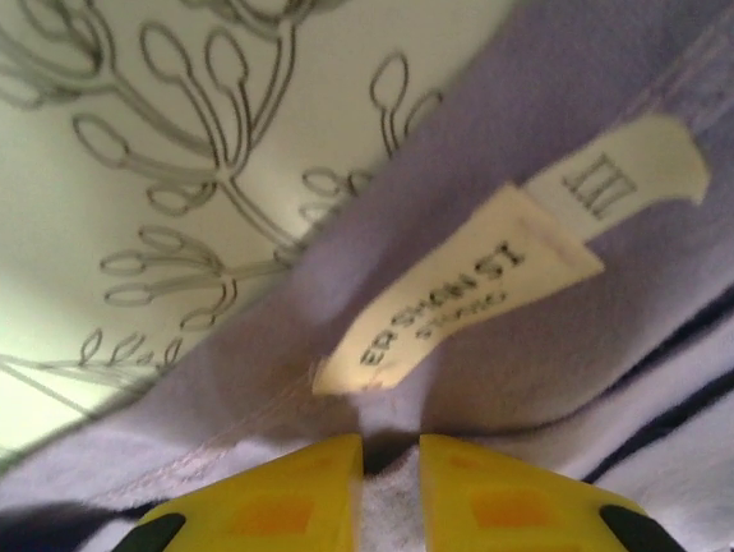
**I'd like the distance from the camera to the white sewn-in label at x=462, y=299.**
68 millimetres.

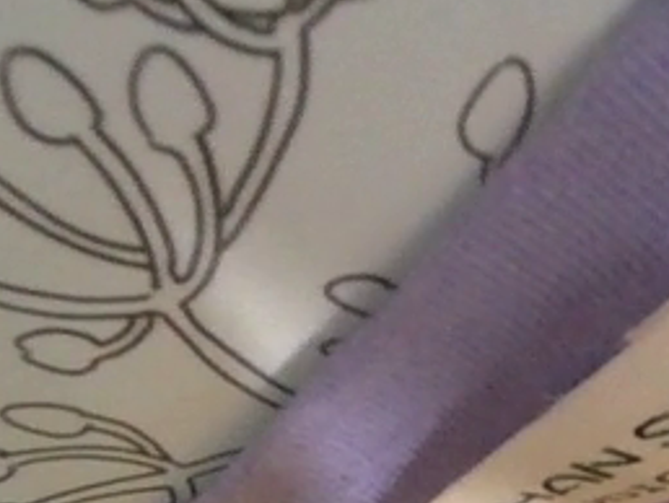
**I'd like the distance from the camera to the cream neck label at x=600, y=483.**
65 millimetres.

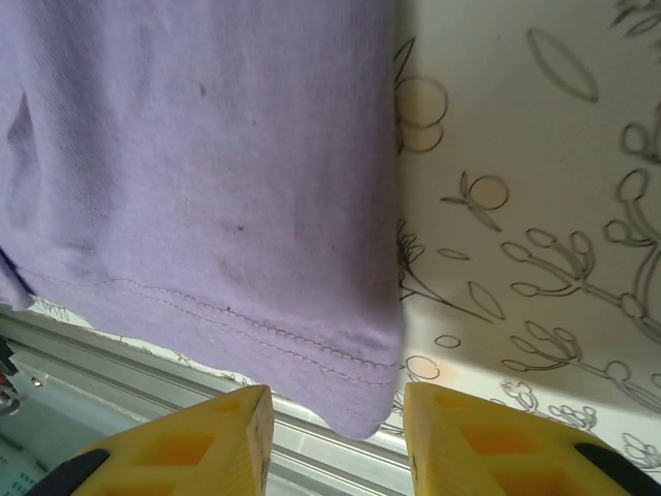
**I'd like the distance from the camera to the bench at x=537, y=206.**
70 millimetres.

